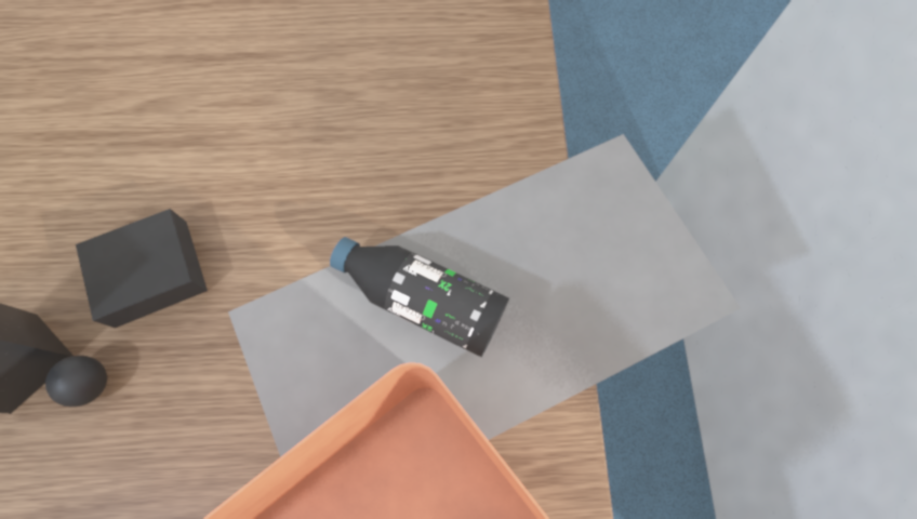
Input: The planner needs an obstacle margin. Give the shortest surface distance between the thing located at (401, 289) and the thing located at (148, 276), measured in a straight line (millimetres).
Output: 120 millimeters
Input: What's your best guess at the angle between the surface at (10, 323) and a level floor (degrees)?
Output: 90 deg
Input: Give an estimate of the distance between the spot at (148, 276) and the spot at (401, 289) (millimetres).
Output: 227 millimeters
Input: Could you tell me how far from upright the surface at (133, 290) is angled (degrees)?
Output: 90 deg
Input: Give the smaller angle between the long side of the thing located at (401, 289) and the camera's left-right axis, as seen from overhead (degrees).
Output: 26 deg
